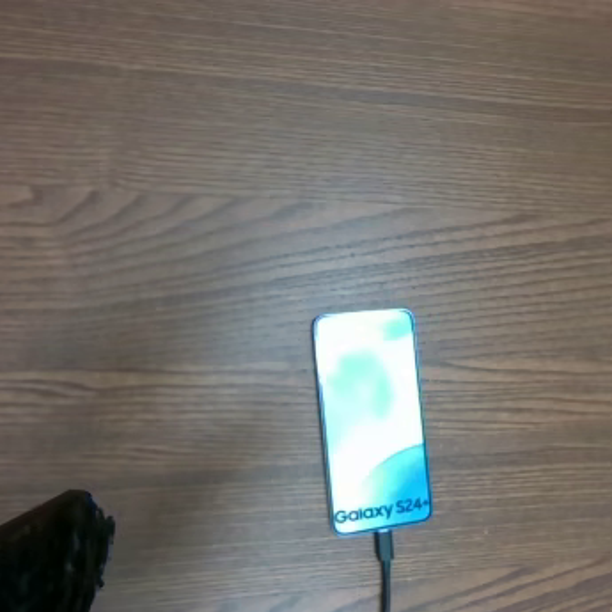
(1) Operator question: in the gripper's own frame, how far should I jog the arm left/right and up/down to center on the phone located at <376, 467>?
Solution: left 0.006 metres, down 0.208 metres
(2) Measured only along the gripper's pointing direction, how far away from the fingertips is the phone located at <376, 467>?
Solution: 0.259 metres
